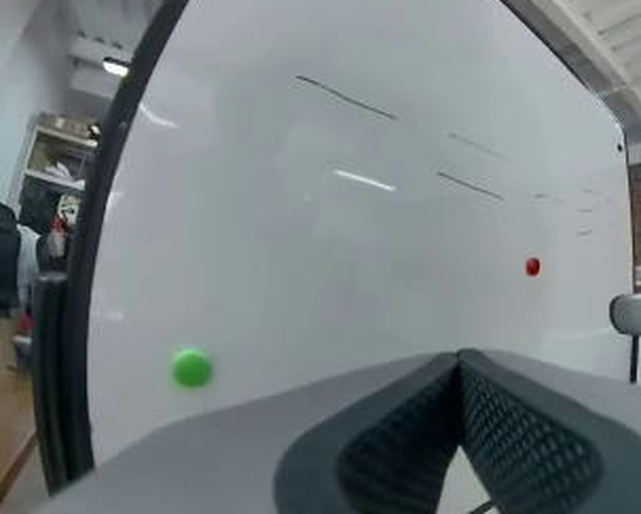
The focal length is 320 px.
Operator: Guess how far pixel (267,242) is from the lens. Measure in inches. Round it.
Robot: about 13 inches
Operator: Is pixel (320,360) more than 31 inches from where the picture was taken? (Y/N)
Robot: N
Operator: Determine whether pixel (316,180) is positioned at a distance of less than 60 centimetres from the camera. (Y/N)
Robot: Y
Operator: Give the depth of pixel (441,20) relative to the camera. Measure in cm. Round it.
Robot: about 40 centimetres
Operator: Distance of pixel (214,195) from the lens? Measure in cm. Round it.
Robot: about 31 centimetres
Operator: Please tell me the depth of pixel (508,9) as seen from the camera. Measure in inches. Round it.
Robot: about 19 inches
